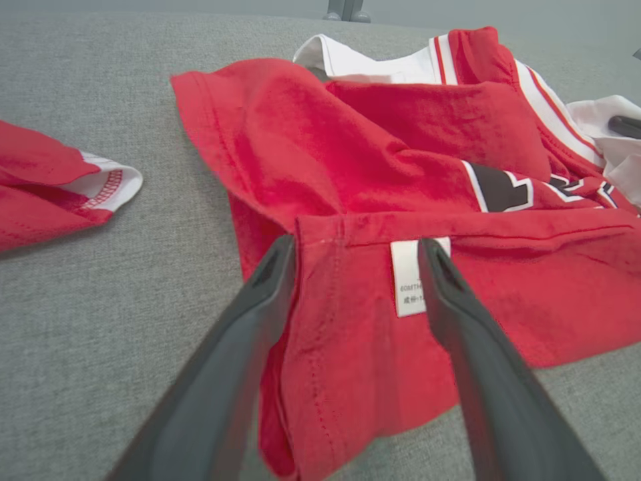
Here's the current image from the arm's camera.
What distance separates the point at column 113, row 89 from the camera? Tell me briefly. Estimated at 195 millimeters.
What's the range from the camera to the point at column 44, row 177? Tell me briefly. About 139 millimeters from the camera.
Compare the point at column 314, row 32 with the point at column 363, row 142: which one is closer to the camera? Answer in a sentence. The point at column 363, row 142 sits closer.
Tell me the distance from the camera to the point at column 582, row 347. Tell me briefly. Somewhere near 152 millimeters.
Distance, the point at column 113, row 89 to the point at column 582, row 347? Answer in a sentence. That's roughly 294 millimeters.
